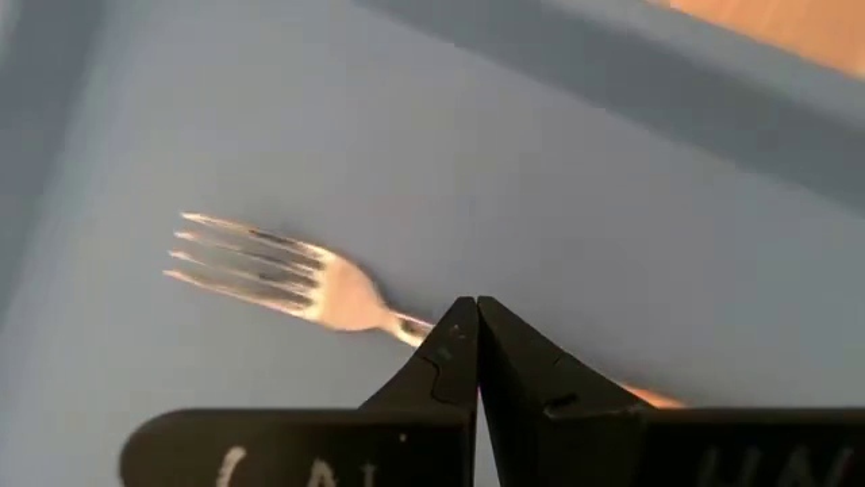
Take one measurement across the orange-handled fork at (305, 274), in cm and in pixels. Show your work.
Physical size ≈ 2.6 cm
Opposite edges: (292, 315), (315, 244)
Size in pixels = √((315 - 292)² + (315 - 244)²) = 75 px
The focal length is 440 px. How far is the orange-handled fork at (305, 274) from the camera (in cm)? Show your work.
Depth = focal length × physical size / size in pixels = 440 × 2.6 / 75 = 15.3 cm
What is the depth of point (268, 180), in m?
0.15
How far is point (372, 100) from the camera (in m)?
0.14
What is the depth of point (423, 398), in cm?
6.1
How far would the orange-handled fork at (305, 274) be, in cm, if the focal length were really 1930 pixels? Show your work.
Depth = focal length × physical size / size in pixels = 1930 × 2.6 / 75 = 66.9 cm
